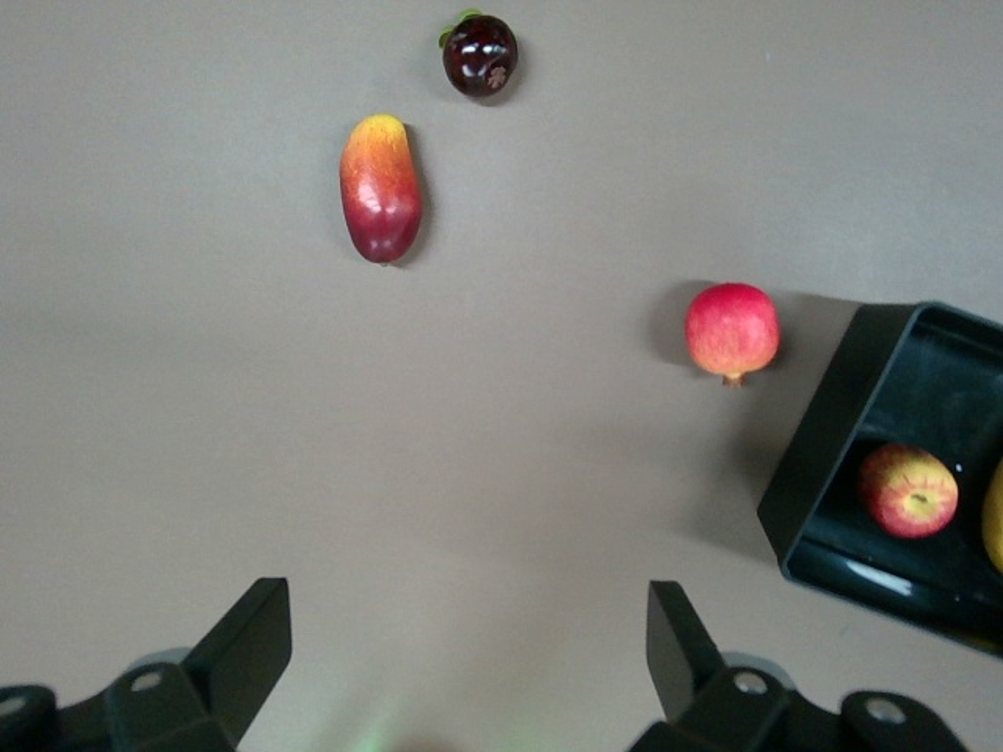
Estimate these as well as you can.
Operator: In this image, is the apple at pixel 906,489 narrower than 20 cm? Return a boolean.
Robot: true
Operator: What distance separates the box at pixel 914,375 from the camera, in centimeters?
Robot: The camera is 54.2 cm from the box at pixel 914,375.
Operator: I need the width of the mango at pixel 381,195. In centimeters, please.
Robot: Probably around 6.4 cm.
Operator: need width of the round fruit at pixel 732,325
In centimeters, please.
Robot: Looks like 7.6 cm.
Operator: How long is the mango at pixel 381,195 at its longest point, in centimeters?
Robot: It measures roughly 11.8 cm.
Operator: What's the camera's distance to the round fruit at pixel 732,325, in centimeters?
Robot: 47.8 cm.
